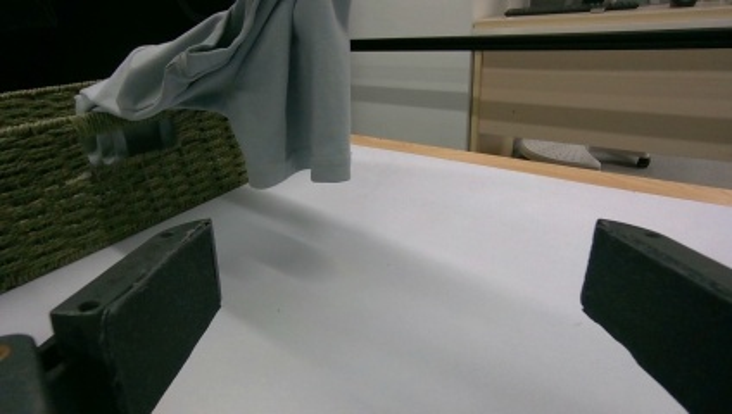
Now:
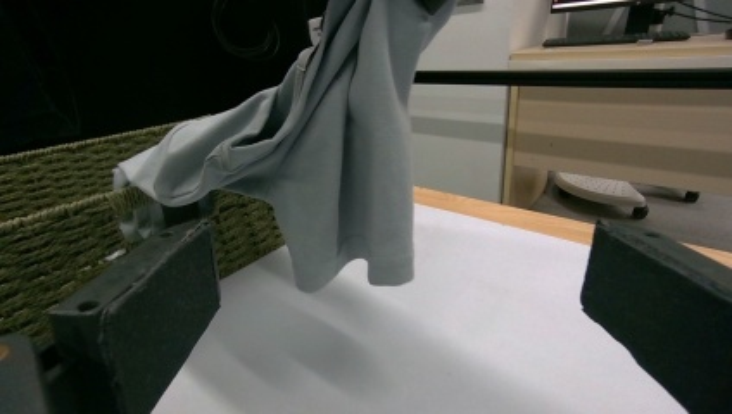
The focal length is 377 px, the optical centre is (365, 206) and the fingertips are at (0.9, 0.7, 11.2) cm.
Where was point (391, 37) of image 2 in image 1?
out of view
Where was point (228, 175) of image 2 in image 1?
[187, 83]
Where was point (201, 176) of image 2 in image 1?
[161, 89]
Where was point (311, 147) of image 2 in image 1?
[261, 59]
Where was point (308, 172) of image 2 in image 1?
[258, 82]
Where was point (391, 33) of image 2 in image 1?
out of view
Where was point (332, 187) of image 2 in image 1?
[277, 92]
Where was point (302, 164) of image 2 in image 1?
[254, 75]
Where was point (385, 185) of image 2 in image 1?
[324, 92]
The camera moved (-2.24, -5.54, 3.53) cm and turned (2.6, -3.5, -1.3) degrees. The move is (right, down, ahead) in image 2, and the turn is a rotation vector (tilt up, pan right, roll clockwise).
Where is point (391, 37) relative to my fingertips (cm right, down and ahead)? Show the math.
In image 1: out of view, so can't triangulate
Estimated depth ≈ 19.7 cm
Right of the camera = (x - centre x) · depth / focal length = (391 - 365) · 19.7 / 377 = 1.4 cm
Down from the camera = (y - centre y) · depth / focal length = (37 - 206) · 19.7 / 377 = -8.8 cm
Offset = (right, down, depth) - fingertips = (1.4, -8.8, 19.7) - (0.9, 0.7, 11.2) = (0.5, -9.5, 8.5) cm
Would closing now pinch that exact spot? no
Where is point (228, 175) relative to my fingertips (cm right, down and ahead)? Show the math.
In image 1: (187, 83)
Lens distortion: small
With the camera's turn undone = (187, 83) rotated by (-2.6, 3.5, 1.3) degrees = (219, 101)
Parallax in y = 101 - 175 = -74 px
Pixels from centre = 101 - 206 = -105 px
Depth = (focal length · move down - pixels from centre · move ahead) / parallax = (377 · (-5.54) - (-105) · 3.53) / (-74) = (-2088.58 - (-370.65)) / (-74) = -1717.93 / (-74) = 23.2 cm
Right of the camera = (x - centre x) · depth / focal length = (228 - 365) · 23.2 / 377 = -8.4 cm
Down from the camera = (y - centre y) · depth / focal length = (175 - 206) · 23.2 / 377 = -1.9 cm
Offset = (right, down, depth) - fingertips = (-8.4, -1.9, 23.2) - (0.9, 0.7, 11.2) = (-9.3, -2.6, 12.0) cm
Would closing now pinch that exact spot? no
